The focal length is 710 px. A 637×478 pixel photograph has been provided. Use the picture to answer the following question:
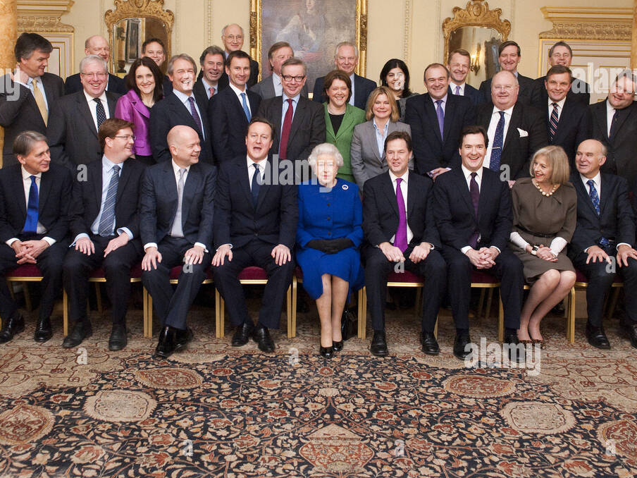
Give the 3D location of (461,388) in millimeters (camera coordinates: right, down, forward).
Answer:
(881, 916, 4446)

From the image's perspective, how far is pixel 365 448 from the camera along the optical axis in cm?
361

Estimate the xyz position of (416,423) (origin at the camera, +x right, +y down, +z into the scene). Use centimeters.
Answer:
(53, 100, 391)

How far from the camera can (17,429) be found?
3.70m

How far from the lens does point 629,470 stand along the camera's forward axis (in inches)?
136

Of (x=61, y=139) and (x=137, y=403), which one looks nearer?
(x=137, y=403)

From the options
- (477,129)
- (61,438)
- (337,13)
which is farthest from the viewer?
(337,13)

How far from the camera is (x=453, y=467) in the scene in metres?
3.46

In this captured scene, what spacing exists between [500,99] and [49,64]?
21.2ft

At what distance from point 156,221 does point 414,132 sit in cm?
230

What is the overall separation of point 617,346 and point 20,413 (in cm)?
413

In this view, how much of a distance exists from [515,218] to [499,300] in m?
0.68

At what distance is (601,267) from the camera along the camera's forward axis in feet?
17.5

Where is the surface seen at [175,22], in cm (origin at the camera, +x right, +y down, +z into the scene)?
(-195, -294, 946)

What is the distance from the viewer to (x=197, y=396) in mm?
4189

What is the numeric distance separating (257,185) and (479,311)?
2176 millimetres

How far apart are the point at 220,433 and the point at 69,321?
6.67ft

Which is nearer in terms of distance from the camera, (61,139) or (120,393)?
(120,393)

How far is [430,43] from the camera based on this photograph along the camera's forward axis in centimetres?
974

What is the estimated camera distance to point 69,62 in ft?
31.1

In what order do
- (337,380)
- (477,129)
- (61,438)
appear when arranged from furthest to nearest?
(477,129) > (337,380) > (61,438)

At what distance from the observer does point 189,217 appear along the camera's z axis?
17.4 ft

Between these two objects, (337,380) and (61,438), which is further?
(337,380)
